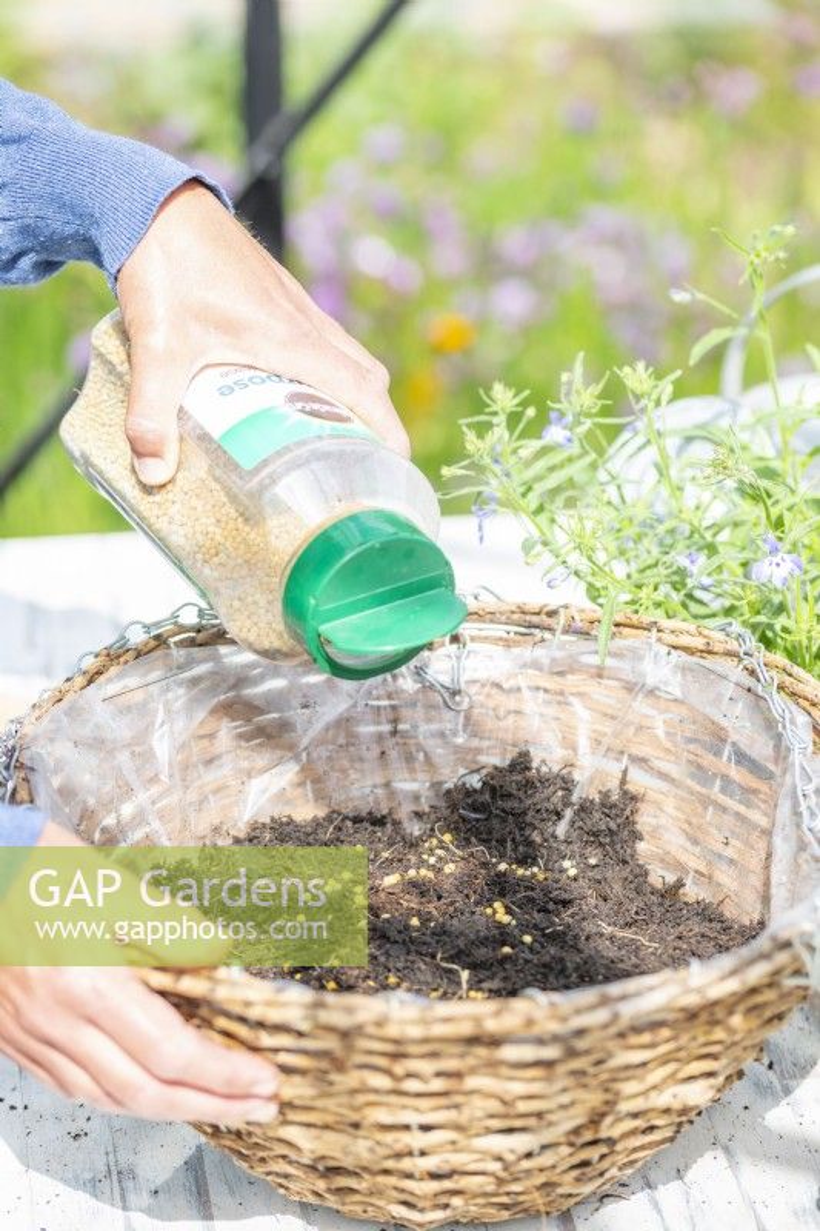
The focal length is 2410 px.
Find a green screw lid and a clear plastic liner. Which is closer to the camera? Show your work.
Green screw lid: at (370, 594), depth ≈ 101.1 cm
Clear plastic liner: at (422, 740), depth ≈ 120.1 cm
Comparison: 101.1 < 120.1
Closer: green screw lid
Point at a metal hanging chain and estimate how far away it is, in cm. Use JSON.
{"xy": [783, 725], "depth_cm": 105.9}
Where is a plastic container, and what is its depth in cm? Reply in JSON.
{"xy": [279, 514], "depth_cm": 101.1}
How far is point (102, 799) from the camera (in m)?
1.11
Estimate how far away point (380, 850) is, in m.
1.16
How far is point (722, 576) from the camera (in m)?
1.16
